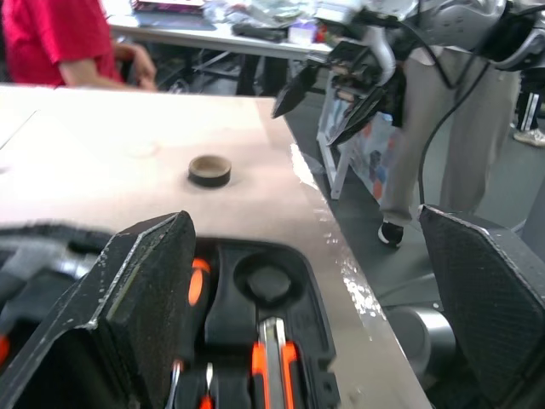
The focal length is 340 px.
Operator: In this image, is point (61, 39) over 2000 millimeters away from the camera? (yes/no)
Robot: No.
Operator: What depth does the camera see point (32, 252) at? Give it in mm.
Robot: 239 millimeters.
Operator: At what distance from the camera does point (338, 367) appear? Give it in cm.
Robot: 23.0 centimeters.
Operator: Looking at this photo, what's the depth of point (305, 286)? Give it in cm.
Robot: 25.4 centimeters.
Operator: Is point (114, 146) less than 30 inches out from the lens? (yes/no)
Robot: Yes.
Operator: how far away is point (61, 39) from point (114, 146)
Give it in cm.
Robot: 65.2 centimeters.
